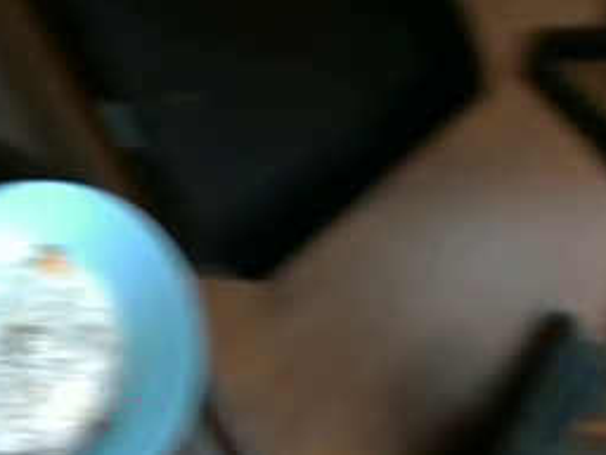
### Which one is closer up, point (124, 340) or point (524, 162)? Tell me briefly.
Point (124, 340) and point (524, 162) differ in depth, and the closer of them is point (124, 340).

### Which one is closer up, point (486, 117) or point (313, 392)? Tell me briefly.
Point (486, 117) and point (313, 392) differ in depth, and the closer of them is point (313, 392).

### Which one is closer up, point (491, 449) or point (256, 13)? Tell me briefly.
Point (491, 449) and point (256, 13) differ in depth, and the closer of them is point (256, 13).

